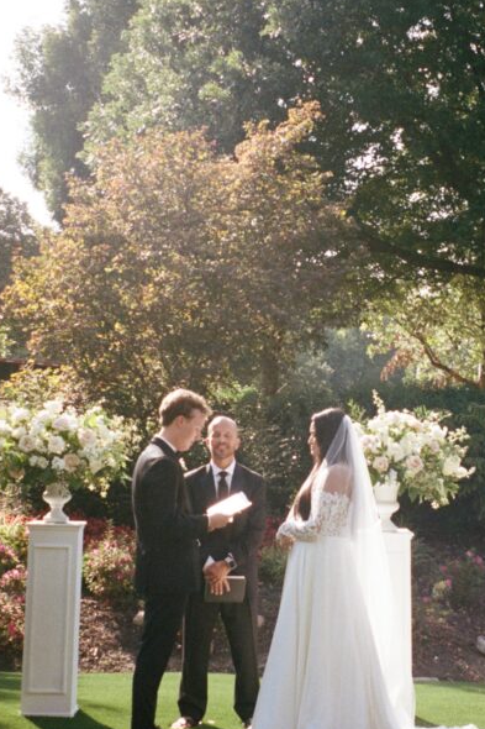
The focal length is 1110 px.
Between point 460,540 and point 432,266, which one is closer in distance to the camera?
point 460,540

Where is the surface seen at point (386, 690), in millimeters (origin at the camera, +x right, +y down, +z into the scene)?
(922, 2070, 7096)

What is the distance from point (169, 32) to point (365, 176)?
491cm

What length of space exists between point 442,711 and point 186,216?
9.01 metres

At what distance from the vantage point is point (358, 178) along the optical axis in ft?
67.9

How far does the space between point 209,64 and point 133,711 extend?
49.9 ft

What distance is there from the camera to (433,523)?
15708mm

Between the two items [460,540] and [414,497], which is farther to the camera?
[460,540]

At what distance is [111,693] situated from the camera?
30.7 ft

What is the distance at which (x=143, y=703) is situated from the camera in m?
7.10

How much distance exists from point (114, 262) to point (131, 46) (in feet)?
31.2

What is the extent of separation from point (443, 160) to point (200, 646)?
13.9 m

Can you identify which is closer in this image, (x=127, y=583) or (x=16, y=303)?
(x=127, y=583)

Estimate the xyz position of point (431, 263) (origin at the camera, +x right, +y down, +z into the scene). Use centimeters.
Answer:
(365, -194, 2121)

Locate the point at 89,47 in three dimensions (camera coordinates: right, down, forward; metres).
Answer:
(-5.33, -11.05, 38.76)

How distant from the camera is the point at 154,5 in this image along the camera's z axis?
22.2 metres

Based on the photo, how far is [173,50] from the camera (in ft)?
70.7

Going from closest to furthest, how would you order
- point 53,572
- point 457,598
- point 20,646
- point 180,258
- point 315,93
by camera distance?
point 53,572 → point 20,646 → point 457,598 → point 180,258 → point 315,93

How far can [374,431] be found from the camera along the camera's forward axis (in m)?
8.70

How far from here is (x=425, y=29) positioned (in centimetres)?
1930

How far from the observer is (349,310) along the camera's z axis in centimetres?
2009

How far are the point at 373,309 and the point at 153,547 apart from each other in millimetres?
17382

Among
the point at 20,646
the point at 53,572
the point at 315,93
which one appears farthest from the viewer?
the point at 315,93
